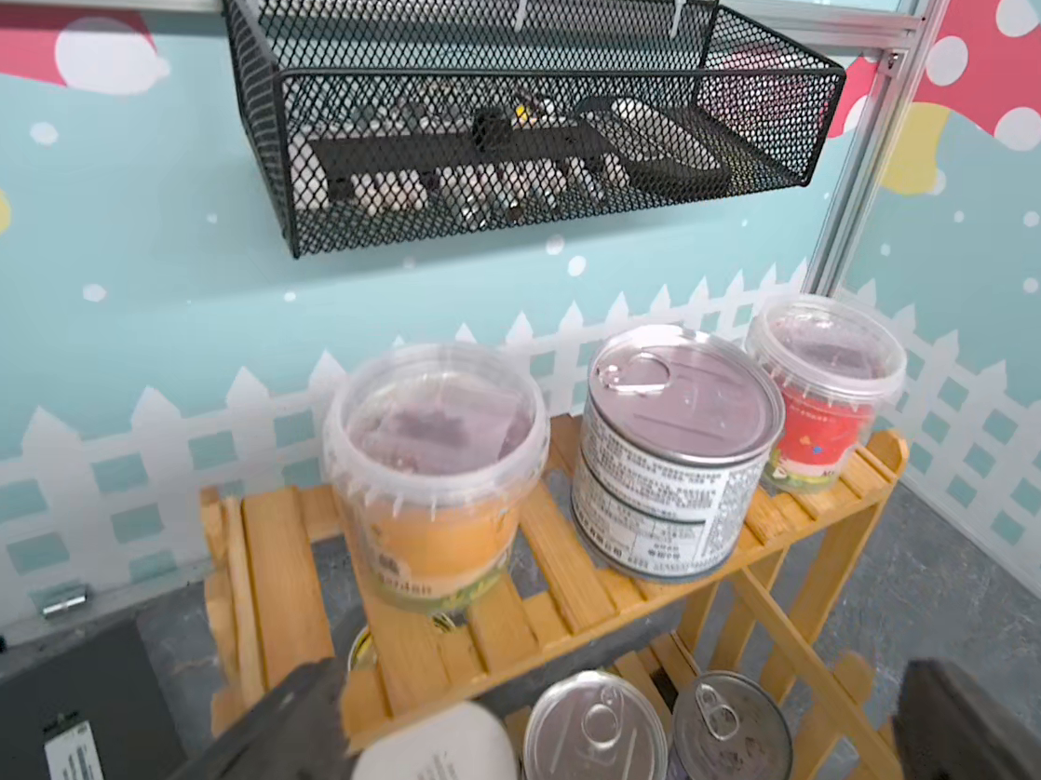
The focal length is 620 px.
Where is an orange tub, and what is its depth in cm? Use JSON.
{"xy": [430, 474], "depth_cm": 18.9}
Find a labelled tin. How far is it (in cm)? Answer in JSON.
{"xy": [668, 455], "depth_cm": 20.7}
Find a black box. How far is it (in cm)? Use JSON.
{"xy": [58, 755], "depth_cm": 37.6}
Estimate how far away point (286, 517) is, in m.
0.232
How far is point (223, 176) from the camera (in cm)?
41.2
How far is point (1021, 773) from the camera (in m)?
0.068
